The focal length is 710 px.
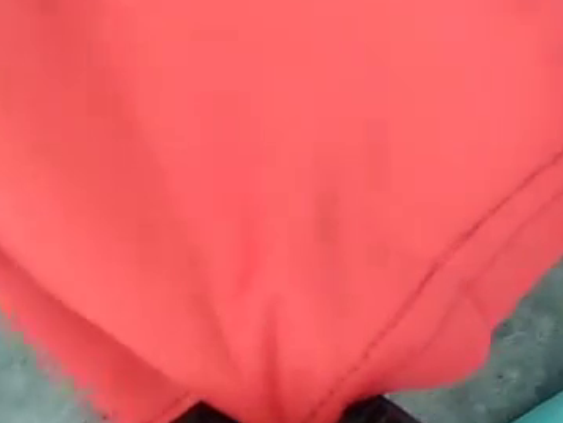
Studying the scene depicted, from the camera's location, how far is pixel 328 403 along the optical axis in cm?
12.8

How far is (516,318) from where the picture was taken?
19.2 centimetres

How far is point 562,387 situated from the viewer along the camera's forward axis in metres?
0.199

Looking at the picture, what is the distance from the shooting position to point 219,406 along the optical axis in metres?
0.120

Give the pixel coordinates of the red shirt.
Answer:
(246,144)

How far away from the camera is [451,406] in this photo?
0.641 ft

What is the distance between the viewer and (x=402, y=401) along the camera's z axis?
7.59 inches
